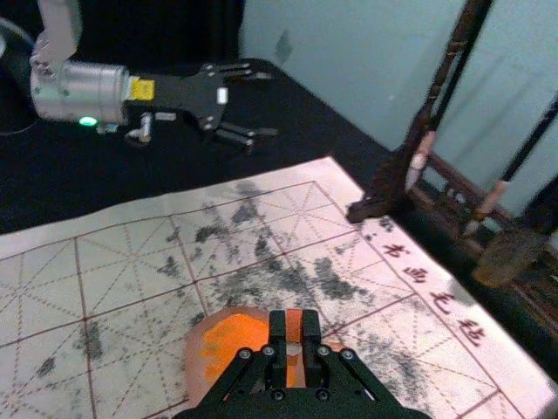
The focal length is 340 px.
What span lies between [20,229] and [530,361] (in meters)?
0.510

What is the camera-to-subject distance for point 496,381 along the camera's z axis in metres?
0.282

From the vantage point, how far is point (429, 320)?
0.319 meters

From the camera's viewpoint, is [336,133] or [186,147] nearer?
[186,147]

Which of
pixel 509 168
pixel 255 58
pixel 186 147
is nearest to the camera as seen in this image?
pixel 509 168

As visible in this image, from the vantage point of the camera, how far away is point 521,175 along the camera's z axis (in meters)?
0.381

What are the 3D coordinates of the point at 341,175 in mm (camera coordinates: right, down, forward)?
(90, -49, 484)

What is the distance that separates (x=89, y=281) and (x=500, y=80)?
0.478 metres

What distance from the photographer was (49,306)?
30.1 cm

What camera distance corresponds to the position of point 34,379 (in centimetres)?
25.7

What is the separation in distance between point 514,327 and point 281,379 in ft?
0.967

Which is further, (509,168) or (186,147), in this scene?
(186,147)

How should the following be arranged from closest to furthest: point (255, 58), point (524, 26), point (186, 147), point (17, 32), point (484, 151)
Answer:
point (17, 32) → point (524, 26) → point (484, 151) → point (186, 147) → point (255, 58)

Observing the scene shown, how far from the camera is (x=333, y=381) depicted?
12.2 cm

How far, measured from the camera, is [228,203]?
16.56 inches

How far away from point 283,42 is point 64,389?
719 millimetres

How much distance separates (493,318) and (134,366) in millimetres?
326

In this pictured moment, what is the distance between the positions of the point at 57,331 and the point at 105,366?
56mm

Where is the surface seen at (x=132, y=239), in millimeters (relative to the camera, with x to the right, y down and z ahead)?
(-154, 32, 363)

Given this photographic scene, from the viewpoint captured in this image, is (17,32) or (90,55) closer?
(17,32)

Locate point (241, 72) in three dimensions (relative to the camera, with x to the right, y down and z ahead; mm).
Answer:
(-38, -148, 371)

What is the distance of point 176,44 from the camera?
89.6cm

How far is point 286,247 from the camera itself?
0.375m
